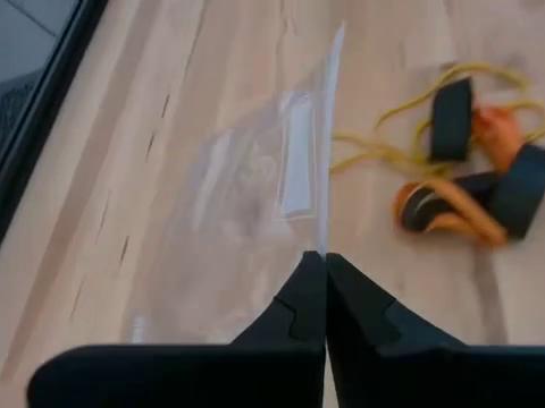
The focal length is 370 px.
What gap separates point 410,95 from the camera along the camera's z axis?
241mm

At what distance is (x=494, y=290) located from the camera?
0.172 m

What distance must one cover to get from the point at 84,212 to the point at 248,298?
0.538 ft

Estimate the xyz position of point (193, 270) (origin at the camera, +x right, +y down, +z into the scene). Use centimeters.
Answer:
(-4.9, 4.2, 23.5)

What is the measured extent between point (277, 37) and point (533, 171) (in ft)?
0.740

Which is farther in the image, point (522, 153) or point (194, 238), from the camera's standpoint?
point (194, 238)

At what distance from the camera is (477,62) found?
234 millimetres

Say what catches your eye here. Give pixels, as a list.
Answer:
- clear plastic zip bag (266, 180)

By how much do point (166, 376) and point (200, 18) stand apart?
0.390 metres

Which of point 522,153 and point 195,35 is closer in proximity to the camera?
point 522,153

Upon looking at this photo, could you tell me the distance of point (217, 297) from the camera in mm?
220

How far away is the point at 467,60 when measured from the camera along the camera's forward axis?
0.238 metres

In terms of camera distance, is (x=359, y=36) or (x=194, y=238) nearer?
(x=194, y=238)

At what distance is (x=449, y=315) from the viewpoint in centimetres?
17.4

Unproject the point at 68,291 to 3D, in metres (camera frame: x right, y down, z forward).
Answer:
(-0.142, 0.062, 0.263)

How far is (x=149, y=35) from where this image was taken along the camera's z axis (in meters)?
0.383

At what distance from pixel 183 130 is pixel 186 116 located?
0.015 metres

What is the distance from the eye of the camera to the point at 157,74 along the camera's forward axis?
34.7 centimetres
